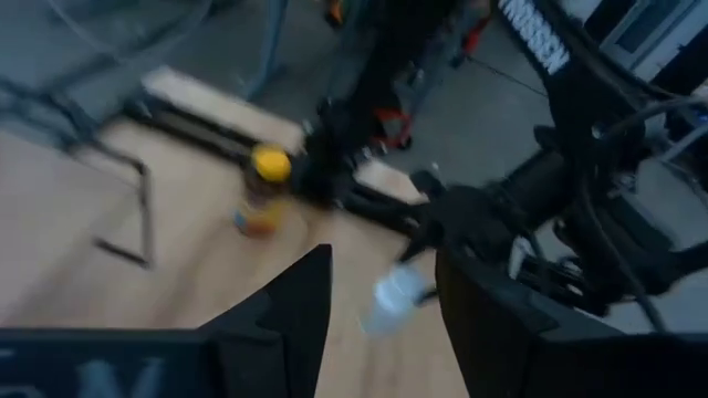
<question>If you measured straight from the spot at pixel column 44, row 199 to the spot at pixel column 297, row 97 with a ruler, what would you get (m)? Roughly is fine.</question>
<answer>2.28 m</answer>
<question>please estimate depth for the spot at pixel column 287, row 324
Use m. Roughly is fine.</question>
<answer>0.06 m</answer>
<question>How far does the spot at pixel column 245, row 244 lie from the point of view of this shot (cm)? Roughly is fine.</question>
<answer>55 cm</answer>
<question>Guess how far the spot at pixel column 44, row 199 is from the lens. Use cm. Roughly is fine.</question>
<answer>33 cm</answer>
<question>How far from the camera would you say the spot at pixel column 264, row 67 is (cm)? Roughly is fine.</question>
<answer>234 cm</answer>
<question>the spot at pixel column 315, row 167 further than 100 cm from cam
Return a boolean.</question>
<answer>false</answer>
